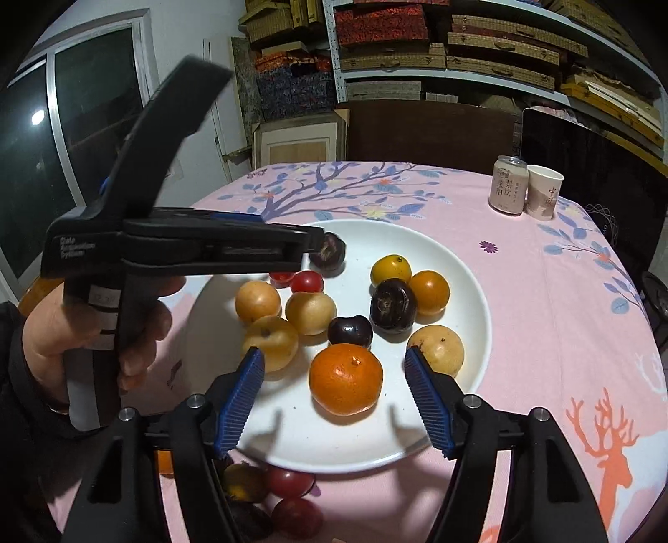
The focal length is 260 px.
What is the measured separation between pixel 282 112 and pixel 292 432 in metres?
1.72

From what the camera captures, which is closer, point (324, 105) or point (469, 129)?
point (469, 129)

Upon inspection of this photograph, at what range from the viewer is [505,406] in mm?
146

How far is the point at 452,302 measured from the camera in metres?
0.21

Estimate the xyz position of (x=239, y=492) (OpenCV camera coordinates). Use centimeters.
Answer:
(-5.6, 12.2, 10.6)

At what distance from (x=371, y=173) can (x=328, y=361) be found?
472 millimetres

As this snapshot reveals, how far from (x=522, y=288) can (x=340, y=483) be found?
0.26 meters

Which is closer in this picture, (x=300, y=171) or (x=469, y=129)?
(x=300, y=171)

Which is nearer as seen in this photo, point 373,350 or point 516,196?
point 373,350

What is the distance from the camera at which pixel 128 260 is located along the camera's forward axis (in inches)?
2.86

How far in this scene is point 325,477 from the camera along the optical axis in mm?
133

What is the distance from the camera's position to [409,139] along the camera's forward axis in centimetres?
106.6

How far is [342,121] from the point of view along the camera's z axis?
44.33 inches

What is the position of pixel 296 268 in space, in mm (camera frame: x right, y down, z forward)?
(-19, -8, 122)

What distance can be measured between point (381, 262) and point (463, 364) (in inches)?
4.33

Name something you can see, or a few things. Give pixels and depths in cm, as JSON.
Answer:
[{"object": "paper cup", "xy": [544, 191], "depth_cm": 29.5}, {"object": "orange", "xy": [346, 379], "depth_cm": 14.0}, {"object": "small dark cherry-like fruit", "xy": [349, 331], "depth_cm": 18.4}, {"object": "larger dark wrinkled fruit", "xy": [392, 305], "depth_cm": 19.1}, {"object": "pale yellow fruit", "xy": [436, 348], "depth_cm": 14.7}, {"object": "can", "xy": [509, 184], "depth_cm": 31.7}]

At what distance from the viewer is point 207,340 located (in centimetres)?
20.2

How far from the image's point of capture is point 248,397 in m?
0.09
